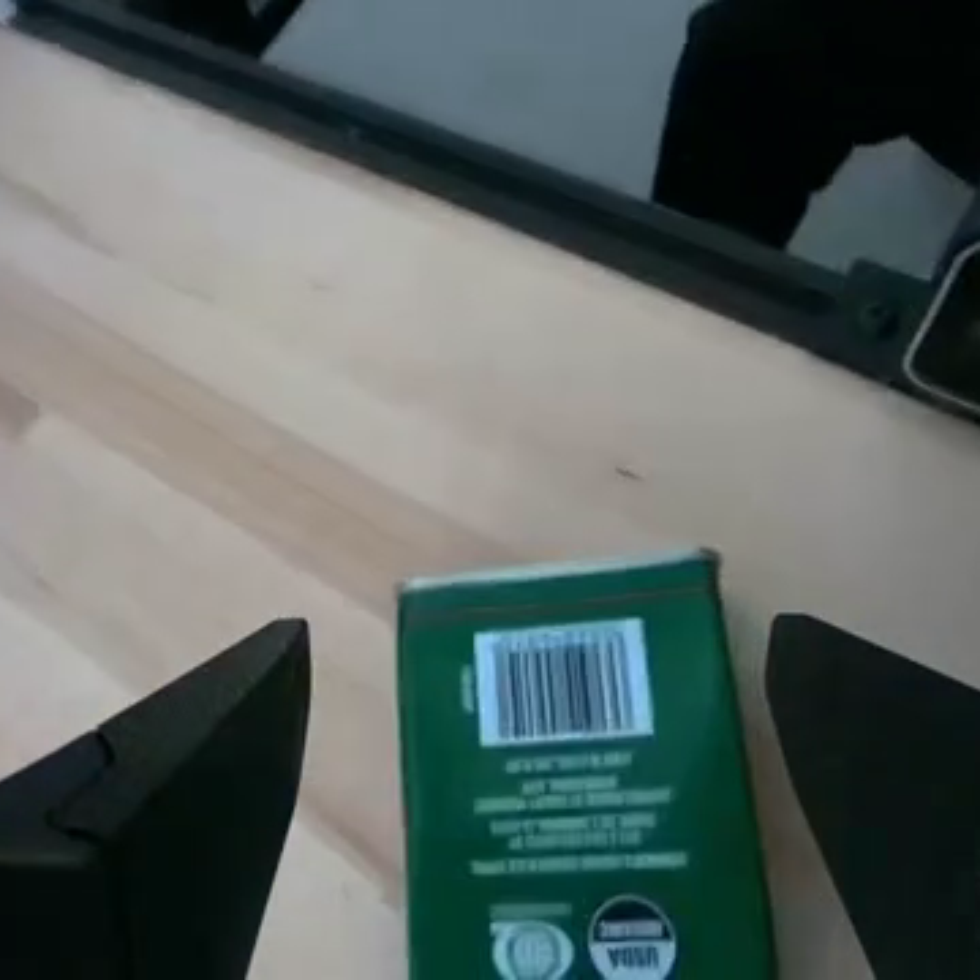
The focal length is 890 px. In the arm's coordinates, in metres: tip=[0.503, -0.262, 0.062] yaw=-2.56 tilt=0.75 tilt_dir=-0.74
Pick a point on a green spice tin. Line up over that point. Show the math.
Green spice tin: pixel (583, 763)
Where the gripper would land: (578, 700)
Error right in the picture ≈ 0.001 m
Error up in the picture ≈ -0.010 m
Picture right, in the arm's axes = (cos(yaw), sin(yaw)) = (cos(-2.56), sin(-2.56)) = (-0.836, -0.549)
Picture up, in the arm's axes = (-sin(yaw), cos(yaw)) = (0.549, -0.836)
Move = error right × picture right + error up × picture up = 0.001 × (-0.836, -0.549) + (-0.010) × (0.549, -0.836) = (-0.006, 0.008) m
Target = tip + move = (0.503, -0.262) + (-0.006, 0.008) = (0.497, -0.254) m
Distance to move = √((-0.006)² + 0.008²) = 0.010 m
Lined up before moving (within 0.02 m)? 0.010 < 0.02, so yes
